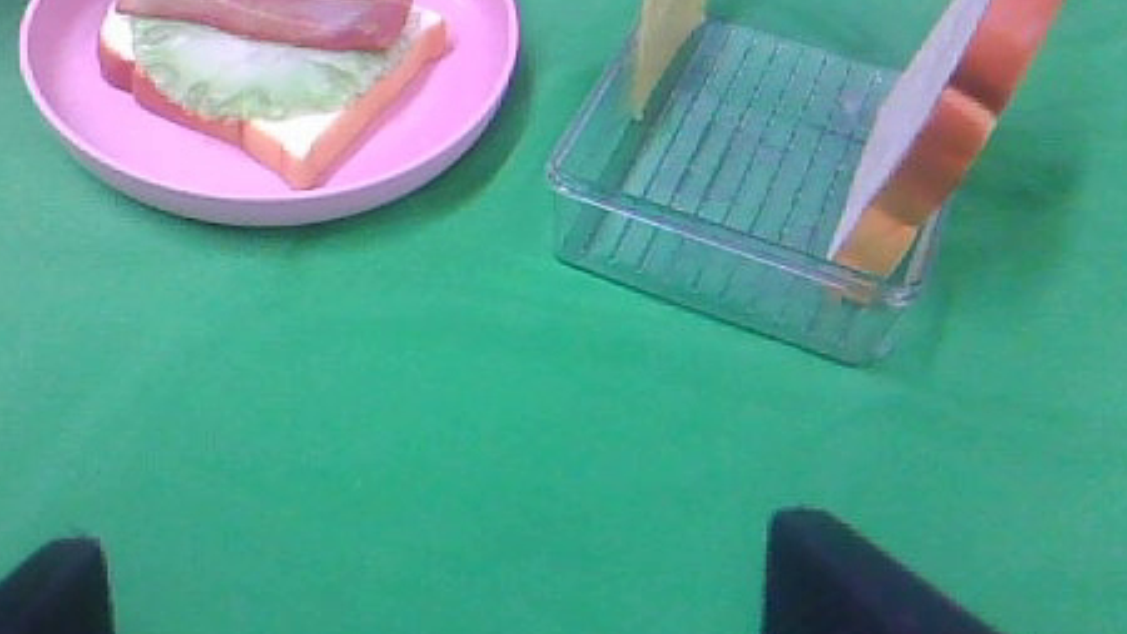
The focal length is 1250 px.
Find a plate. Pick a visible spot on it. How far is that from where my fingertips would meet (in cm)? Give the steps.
Where the fingertips would meet: pixel (424, 610), depth ≈ 12.0 cm
Plate: pixel (166, 166), depth ≈ 49.7 cm
Forward = object depth − fingertip depth = 49.7 − 12.0 = 37.7 cm
Right of the fingertips ≈ -10.2 cm
Down from the fingertips ≈ -7.9 cm
Straight-line distance = √(forward² + right² + down²) = √(37.7² + (-10.2)² + (-7.9)²) = 39.8 cm
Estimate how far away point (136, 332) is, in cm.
44.7
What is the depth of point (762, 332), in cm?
44.9
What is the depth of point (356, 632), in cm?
37.4
